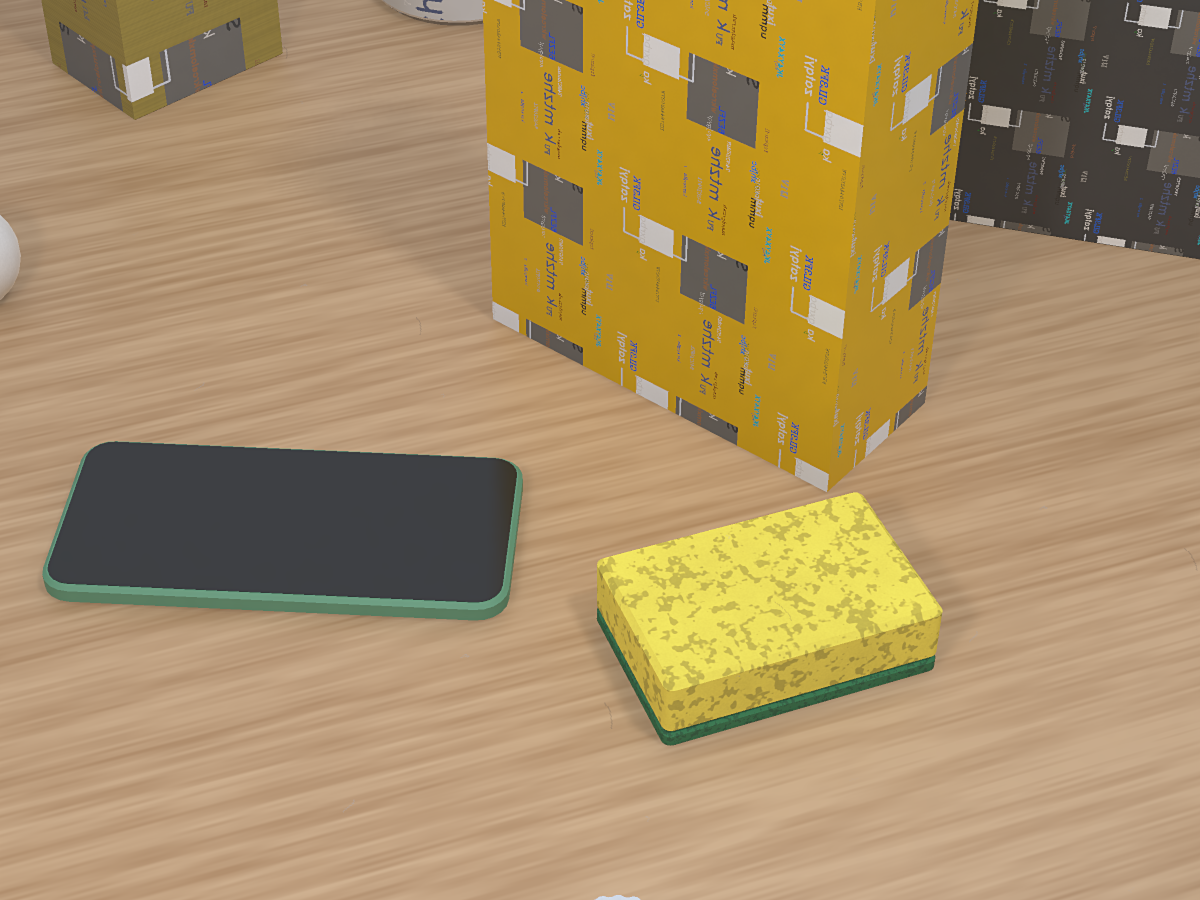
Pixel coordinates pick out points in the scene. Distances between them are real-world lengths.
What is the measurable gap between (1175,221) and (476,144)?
0.970 feet

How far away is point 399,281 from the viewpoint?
88.7cm

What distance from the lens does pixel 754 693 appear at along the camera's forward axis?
2.302 ft

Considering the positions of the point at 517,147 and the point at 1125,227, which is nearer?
the point at 517,147

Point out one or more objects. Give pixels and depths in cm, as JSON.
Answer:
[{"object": "phone", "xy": [288, 531], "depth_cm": 76.6}]

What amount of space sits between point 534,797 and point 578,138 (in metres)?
0.236

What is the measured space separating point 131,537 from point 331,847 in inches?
5.91

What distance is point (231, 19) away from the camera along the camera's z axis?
98.4 centimetres

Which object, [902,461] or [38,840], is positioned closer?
[38,840]

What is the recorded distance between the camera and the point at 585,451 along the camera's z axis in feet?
2.659

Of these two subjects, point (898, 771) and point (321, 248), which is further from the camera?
point (321, 248)

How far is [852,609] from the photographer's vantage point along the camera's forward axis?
0.711 meters

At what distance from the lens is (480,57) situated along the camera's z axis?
39.96 inches

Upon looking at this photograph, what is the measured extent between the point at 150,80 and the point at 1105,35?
0.407m

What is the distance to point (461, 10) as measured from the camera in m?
1.026

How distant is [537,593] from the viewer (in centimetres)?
75.5

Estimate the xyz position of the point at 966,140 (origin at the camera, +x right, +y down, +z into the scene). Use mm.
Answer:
(147, -125, 894)

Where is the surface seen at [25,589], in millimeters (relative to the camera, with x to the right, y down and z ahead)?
(-195, 47, 755)
